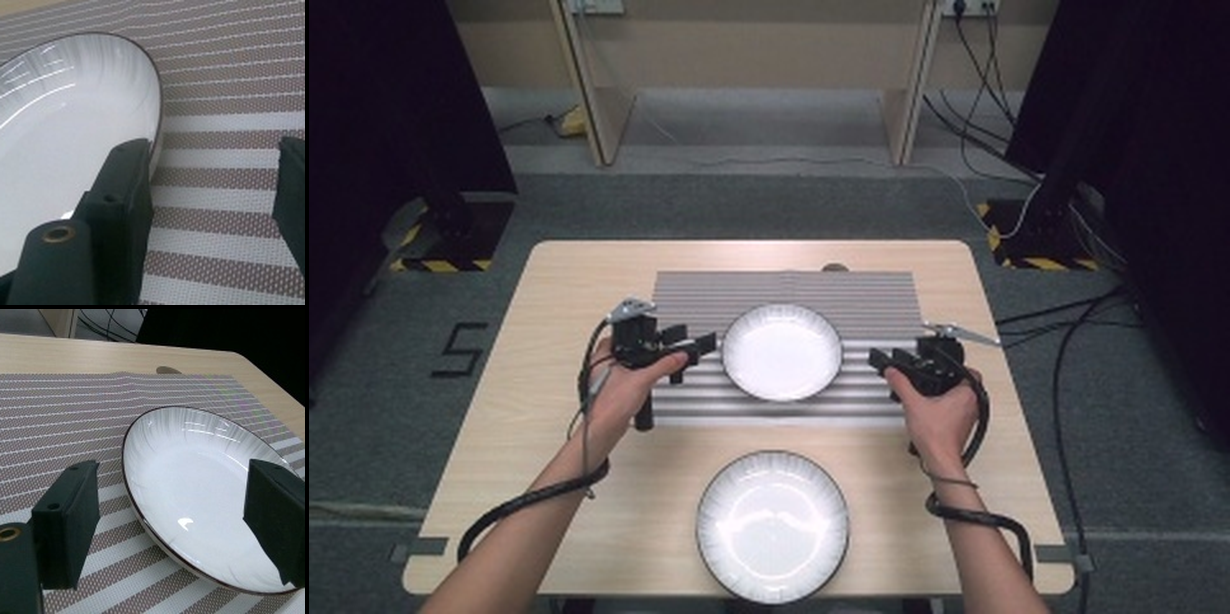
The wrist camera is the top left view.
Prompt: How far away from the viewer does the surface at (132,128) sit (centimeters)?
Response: It's roughly 23.1 centimeters from the lens.

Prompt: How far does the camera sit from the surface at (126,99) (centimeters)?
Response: Estimated at 24.0 centimeters.

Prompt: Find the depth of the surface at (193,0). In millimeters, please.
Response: It's 286 millimeters away.

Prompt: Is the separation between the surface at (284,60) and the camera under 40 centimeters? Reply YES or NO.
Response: YES

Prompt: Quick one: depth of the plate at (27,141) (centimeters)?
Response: Somewhere near 27.3 centimeters.

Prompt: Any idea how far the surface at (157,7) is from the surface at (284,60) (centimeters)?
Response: About 13.1 centimeters, straight-line.

